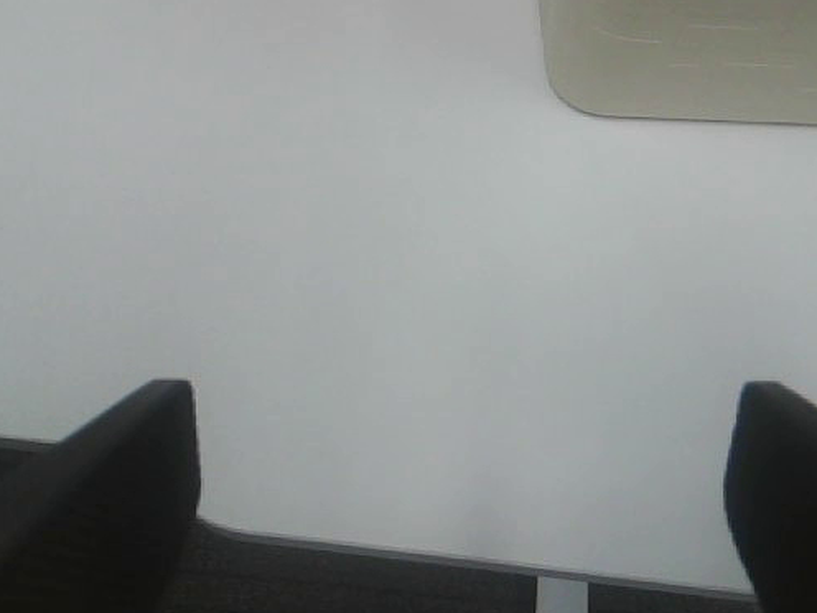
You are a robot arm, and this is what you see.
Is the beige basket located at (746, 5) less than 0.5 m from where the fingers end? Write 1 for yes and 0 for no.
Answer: 1
